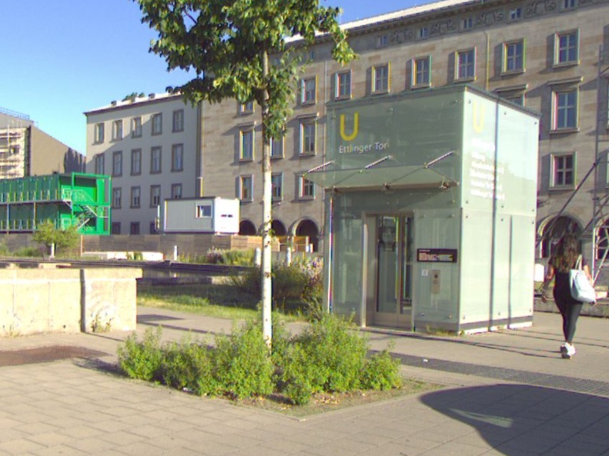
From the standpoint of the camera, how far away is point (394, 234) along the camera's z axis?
1608cm

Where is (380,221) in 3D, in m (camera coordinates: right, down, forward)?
(1.41, -0.10, 15.60)

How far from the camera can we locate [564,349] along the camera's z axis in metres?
12.3

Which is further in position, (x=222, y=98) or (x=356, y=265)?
(x=356, y=265)

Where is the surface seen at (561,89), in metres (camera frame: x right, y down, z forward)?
(17.31, -9.20, 59.18)

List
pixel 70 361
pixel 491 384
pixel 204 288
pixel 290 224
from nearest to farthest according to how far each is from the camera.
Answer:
pixel 70 361
pixel 491 384
pixel 204 288
pixel 290 224

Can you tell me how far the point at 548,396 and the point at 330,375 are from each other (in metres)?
2.15

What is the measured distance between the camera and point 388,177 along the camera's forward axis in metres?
14.9

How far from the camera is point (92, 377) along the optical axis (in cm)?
739

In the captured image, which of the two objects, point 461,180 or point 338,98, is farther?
point 338,98

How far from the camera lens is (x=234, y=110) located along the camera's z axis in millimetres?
76278

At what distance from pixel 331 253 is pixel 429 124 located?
2.96 meters

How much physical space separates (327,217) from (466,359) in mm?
5739

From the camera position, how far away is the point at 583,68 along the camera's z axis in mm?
58340

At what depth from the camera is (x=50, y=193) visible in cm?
7370

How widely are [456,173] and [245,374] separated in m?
8.04

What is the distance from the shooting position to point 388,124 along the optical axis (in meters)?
15.1

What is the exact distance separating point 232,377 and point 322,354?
1.06 meters

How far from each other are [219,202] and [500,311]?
4886cm

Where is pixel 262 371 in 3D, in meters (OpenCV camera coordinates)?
(-0.41, 1.31, 7.34)

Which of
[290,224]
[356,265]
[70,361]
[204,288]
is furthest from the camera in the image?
[290,224]

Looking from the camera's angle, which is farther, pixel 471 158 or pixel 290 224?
pixel 290 224

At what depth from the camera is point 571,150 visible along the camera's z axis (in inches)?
2306
